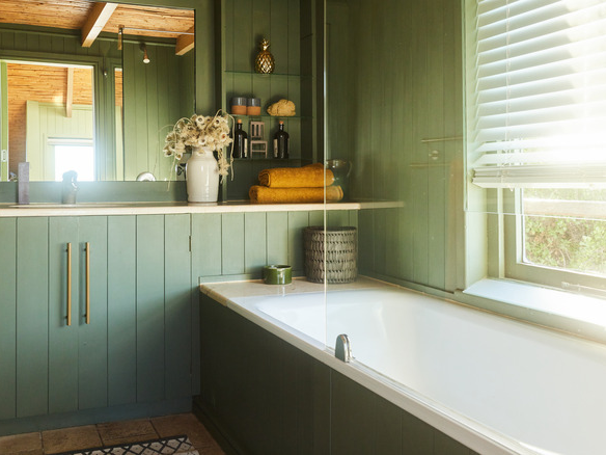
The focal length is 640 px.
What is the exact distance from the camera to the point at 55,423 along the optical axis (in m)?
2.72

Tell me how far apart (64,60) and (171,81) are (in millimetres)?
521

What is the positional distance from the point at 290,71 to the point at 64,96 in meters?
1.22

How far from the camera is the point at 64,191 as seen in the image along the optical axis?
3.02 m

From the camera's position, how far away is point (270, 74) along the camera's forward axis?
11.5 ft

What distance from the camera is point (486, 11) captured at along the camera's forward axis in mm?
1567

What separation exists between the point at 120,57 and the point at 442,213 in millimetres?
2108

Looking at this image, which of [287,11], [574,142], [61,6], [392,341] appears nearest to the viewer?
[574,142]

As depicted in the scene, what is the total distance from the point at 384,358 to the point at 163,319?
4.80ft

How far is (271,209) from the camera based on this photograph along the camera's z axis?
3.03 metres

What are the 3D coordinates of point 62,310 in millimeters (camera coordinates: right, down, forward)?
(-1005, 345, 2667)

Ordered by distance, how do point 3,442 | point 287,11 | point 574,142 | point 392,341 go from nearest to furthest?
1. point 574,142
2. point 392,341
3. point 3,442
4. point 287,11

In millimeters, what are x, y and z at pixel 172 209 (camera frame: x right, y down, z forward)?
(-576, -80, 2833)

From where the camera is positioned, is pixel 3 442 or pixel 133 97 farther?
pixel 133 97

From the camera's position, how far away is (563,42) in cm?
141

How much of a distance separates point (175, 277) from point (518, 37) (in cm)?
184

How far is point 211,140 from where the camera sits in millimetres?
3155

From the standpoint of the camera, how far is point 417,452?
1.33m

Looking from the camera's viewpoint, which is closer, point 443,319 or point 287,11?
point 443,319

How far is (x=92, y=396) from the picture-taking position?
2732 mm

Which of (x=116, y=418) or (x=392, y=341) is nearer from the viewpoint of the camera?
(x=392, y=341)

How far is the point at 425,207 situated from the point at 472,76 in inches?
13.6

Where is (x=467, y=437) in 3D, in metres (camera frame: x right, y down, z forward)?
(0.30, 0.38, 1.17)
